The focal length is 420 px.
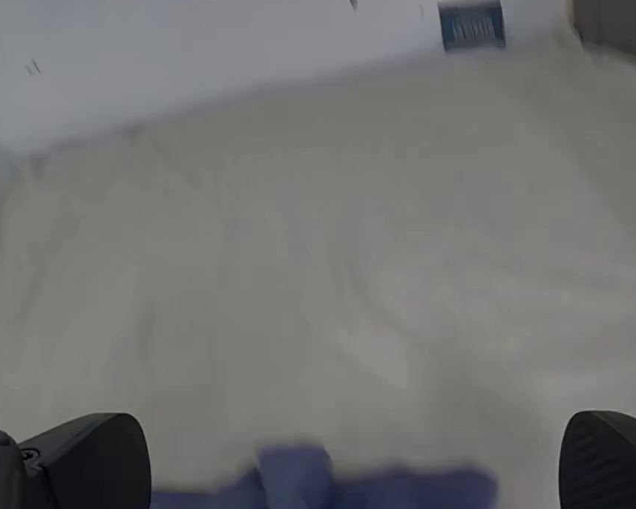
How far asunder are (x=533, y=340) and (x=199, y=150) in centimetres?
67.0

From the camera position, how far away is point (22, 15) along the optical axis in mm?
924

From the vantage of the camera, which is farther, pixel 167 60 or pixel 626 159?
pixel 167 60

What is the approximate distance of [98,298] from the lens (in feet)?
1.61

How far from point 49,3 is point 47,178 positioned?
53.1 cm

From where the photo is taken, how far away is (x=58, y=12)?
92.9 cm

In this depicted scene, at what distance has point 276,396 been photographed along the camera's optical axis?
0.34 metres

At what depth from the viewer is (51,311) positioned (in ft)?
1.61

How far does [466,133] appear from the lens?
0.58m

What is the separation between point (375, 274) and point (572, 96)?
51.0 cm

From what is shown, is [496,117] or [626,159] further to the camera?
[496,117]

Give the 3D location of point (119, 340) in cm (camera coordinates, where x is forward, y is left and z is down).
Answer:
(42.9, 21.8, 9.7)

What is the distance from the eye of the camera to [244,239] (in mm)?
515

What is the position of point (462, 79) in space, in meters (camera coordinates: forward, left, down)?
(0.764, -0.288, -0.352)

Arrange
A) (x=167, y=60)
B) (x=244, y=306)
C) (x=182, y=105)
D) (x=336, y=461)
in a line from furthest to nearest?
(x=182, y=105), (x=167, y=60), (x=244, y=306), (x=336, y=461)

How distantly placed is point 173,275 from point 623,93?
0.76 m

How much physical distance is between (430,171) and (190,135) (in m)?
0.56

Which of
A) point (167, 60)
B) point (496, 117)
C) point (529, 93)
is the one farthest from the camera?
point (167, 60)

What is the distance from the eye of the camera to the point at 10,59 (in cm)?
100.4

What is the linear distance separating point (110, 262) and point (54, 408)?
0.756 ft

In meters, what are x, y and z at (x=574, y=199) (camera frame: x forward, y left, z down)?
(0.416, -0.290, -0.059)

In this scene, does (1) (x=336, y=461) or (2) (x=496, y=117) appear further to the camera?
(2) (x=496, y=117)

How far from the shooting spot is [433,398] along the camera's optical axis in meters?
0.31
